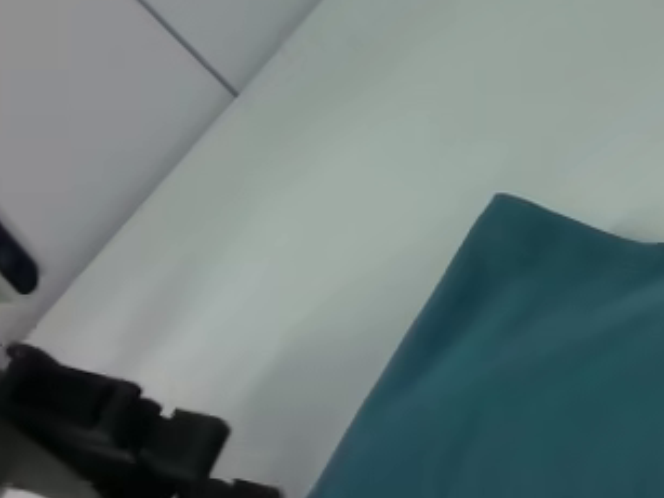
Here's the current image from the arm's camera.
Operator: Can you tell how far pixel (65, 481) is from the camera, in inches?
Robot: 19.5
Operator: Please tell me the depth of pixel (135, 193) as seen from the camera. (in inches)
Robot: 37.2
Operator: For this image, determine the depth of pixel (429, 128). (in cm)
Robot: 67.1
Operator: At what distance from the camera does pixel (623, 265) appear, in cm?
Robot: 43.3
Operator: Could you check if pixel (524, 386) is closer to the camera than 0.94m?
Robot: Yes
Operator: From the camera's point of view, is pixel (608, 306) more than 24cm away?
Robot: Yes
